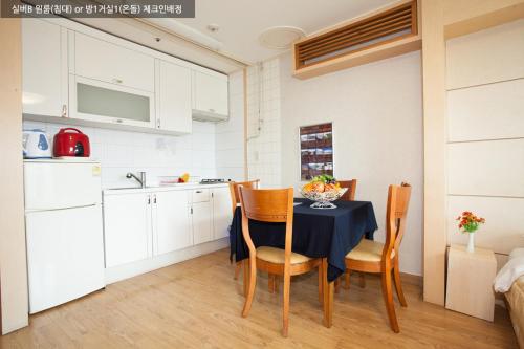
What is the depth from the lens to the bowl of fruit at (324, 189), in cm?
198.1
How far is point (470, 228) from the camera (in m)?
2.016
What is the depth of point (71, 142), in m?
2.406
